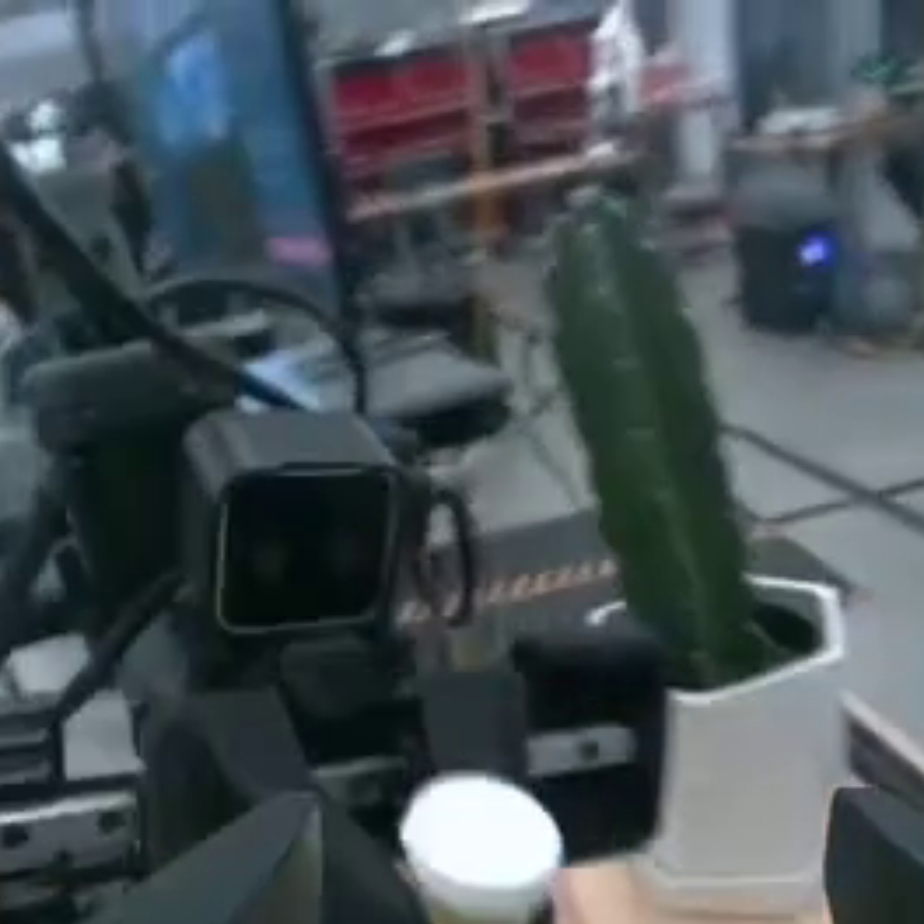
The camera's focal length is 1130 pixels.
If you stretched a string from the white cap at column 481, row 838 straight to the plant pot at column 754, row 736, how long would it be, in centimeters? approximately 38.0 centimeters
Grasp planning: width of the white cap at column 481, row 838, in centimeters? approximately 2.7 centimeters
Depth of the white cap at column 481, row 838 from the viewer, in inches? approximately 7.5 inches
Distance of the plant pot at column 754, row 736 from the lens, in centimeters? approximately 54.2 centimeters
